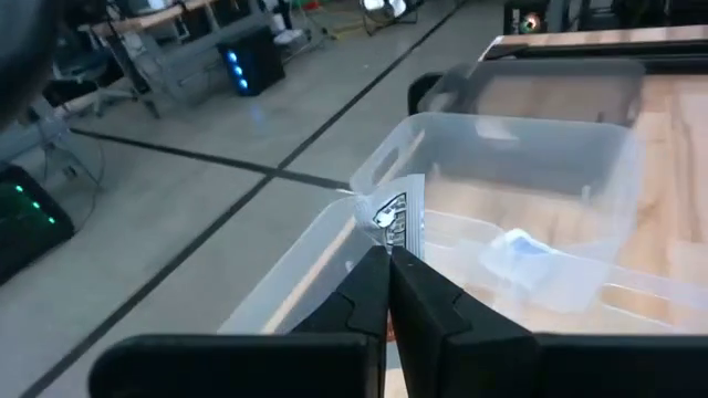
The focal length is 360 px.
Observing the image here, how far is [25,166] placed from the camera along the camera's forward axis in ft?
7.969

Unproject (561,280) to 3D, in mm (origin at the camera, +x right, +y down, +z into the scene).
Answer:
(128, 49, 222)

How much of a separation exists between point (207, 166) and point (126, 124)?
5.457ft

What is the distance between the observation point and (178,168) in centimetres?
245.4

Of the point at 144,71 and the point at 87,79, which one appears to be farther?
the point at 87,79

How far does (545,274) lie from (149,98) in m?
3.734

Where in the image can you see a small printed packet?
(398, 216)

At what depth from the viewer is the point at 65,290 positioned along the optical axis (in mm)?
1723

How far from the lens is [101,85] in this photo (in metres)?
3.534

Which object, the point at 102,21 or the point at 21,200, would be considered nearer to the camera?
the point at 21,200

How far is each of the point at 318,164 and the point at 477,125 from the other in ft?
5.932

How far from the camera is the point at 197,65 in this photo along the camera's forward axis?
3126mm

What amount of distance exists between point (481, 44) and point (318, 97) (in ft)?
4.806

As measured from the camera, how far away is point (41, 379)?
1.356 m

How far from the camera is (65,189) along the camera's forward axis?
258.6cm

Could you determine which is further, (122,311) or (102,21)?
(102,21)

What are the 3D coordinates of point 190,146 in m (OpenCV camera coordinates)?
(-1.251, -0.423, 2.696)

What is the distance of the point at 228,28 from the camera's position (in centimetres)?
312.8

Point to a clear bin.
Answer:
(553, 176)
